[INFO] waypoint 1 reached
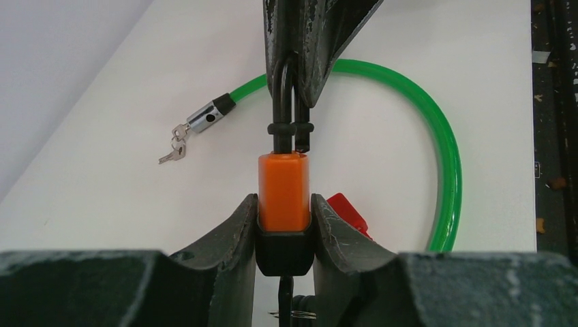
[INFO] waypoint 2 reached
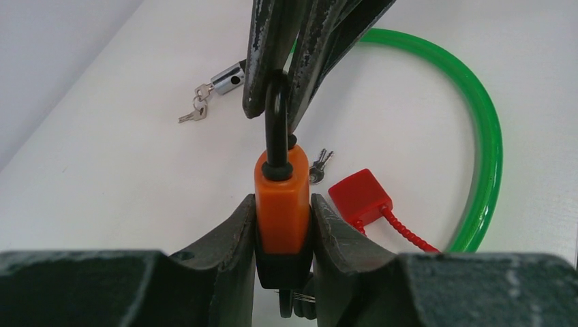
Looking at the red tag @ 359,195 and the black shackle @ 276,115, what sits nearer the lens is the black shackle.
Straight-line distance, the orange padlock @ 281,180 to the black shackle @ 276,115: 2.0cm.
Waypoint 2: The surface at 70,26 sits 52.2cm from the camera.
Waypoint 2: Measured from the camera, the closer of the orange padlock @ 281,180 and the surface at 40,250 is the orange padlock @ 281,180.
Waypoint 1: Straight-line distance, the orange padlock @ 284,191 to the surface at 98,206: 35.5cm.
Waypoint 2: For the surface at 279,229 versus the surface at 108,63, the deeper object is the surface at 108,63.
